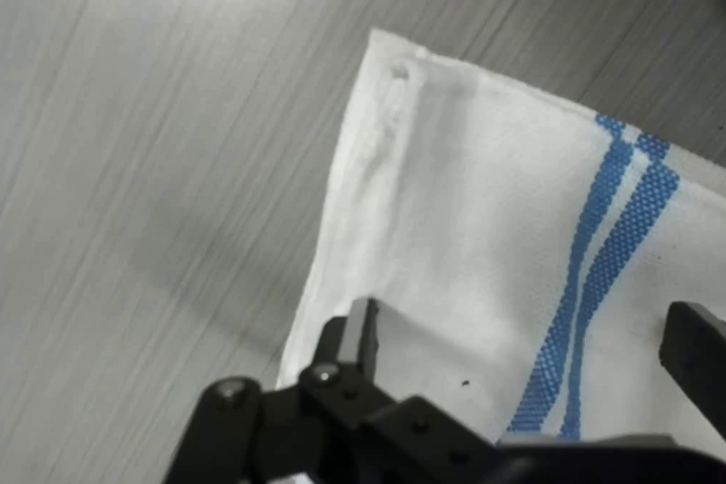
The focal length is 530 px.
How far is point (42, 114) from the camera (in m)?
0.160
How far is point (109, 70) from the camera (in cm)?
15.5
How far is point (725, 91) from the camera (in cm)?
15.6
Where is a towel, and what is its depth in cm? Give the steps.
Pixel: (524, 221)
Opposite edges: (548, 434), (629, 125)
Span in the image = √((629 − 548)² + (434 − 125)²) = 319 px
True span ≈ 10.2 cm
Distance = focal length × true span ÷ span in the image = 530 × 10.2 ÷ 319 = 16.9 cm
